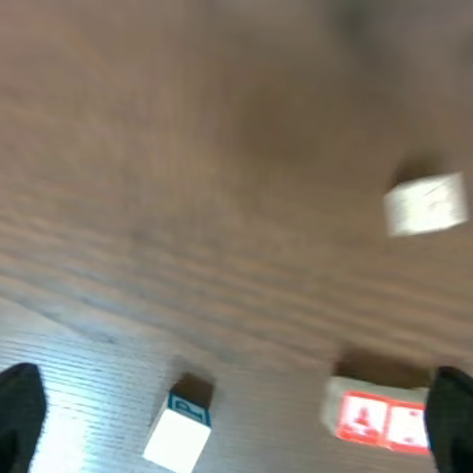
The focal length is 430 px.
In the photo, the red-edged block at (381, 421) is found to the right of the gripper.
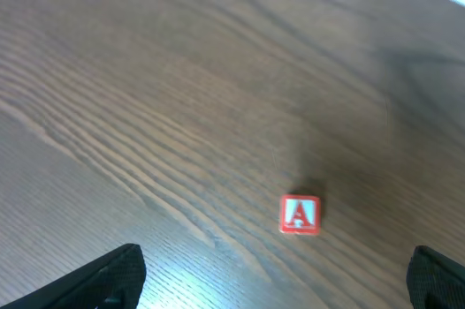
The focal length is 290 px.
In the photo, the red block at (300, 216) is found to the right of the gripper.
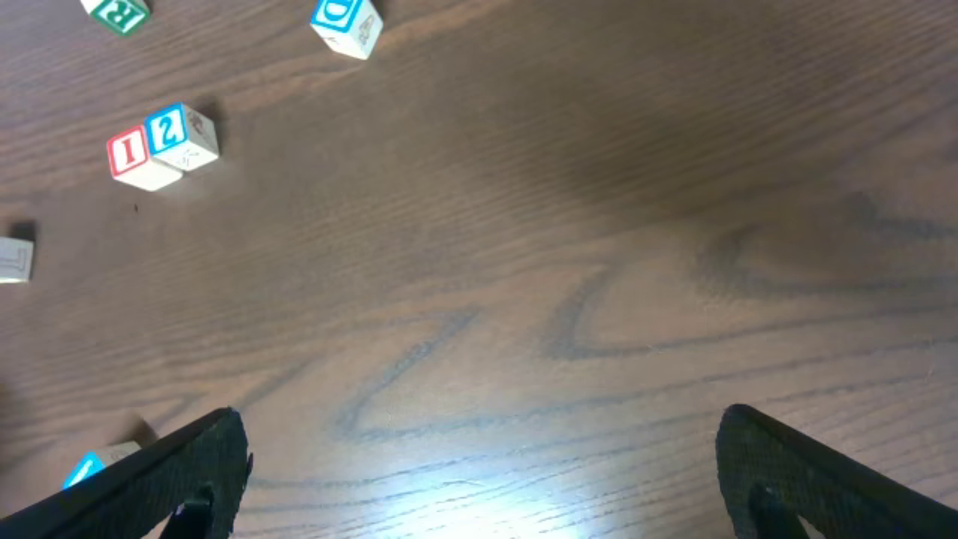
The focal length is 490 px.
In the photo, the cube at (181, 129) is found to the left of the gripper.
